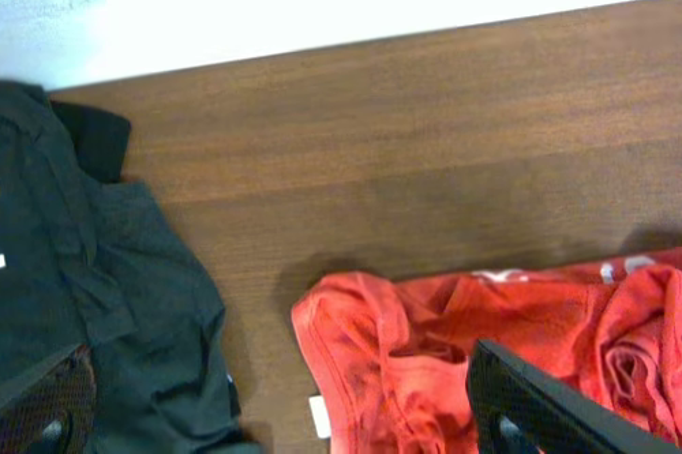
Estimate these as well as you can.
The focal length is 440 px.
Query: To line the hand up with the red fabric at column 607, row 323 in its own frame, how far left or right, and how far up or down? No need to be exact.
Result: 0.26 meters to the right, 0.17 meters down
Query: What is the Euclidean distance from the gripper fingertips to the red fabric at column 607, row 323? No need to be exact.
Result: 0.37 meters
